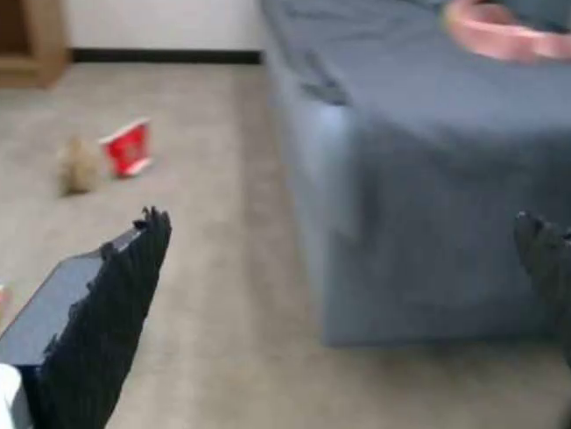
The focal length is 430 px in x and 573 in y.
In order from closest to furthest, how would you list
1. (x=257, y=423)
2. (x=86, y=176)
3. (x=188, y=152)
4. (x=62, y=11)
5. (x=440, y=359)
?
(x=257, y=423) → (x=440, y=359) → (x=86, y=176) → (x=188, y=152) → (x=62, y=11)

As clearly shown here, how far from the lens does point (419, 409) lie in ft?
2.029

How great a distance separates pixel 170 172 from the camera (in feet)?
3.811

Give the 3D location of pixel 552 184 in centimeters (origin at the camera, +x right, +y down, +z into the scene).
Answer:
(36.0, -3.0, 55.0)

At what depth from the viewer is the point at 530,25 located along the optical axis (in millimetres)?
1034

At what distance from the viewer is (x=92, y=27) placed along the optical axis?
6.170 feet

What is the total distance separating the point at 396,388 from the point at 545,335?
0.301 m

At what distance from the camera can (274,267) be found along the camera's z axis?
86.9 cm

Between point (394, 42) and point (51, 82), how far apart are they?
139.5 cm

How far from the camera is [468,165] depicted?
52.2 cm

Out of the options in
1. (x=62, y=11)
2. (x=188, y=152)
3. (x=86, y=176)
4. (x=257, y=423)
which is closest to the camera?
(x=257, y=423)

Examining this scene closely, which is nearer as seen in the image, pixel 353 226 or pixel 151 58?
pixel 353 226

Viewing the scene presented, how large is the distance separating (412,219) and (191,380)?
373 millimetres

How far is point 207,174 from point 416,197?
0.744 meters

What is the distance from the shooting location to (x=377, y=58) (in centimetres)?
72.5

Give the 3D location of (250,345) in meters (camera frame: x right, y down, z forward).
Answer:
(-0.055, 0.163, 0.706)

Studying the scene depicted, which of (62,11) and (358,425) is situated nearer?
(358,425)

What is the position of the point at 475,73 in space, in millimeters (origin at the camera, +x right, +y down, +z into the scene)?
(315, -175, 688)

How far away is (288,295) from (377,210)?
0.320m

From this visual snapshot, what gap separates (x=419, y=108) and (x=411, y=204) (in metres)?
0.095

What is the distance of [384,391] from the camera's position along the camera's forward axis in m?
0.642

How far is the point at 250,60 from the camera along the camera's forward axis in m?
2.022

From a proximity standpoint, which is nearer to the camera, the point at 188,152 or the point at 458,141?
the point at 458,141
